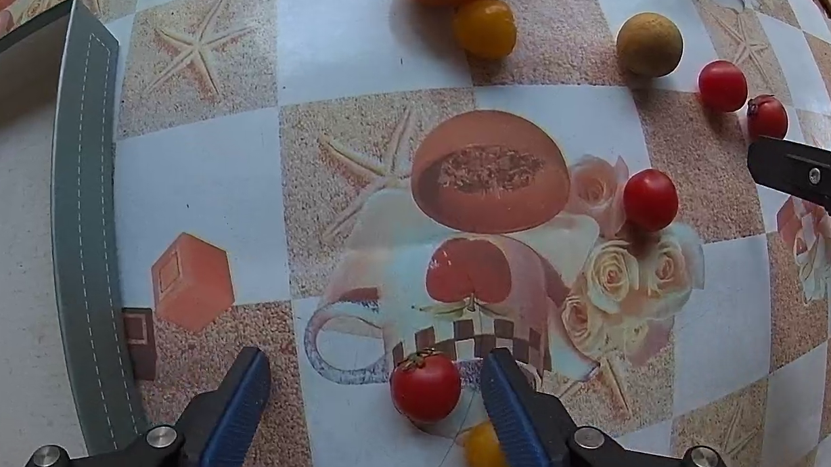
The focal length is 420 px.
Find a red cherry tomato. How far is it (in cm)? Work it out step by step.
Pixel: (426, 387)
Edges: (393, 403), (459, 375)
Span in pixels = √((459 - 393)² + (403 - 375)²) = 72 px
Physical span ≈ 2.0 cm
Distance = focal length · physical span / span in pixels = 420 · 2.0 / 72 = 11.7 cm
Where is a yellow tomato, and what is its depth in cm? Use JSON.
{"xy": [484, 455], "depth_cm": 10.6}
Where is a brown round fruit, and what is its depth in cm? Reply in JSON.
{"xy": [647, 45], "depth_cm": 11.1}
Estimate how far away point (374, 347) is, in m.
0.12
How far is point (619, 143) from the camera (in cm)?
12.7
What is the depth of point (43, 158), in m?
0.13
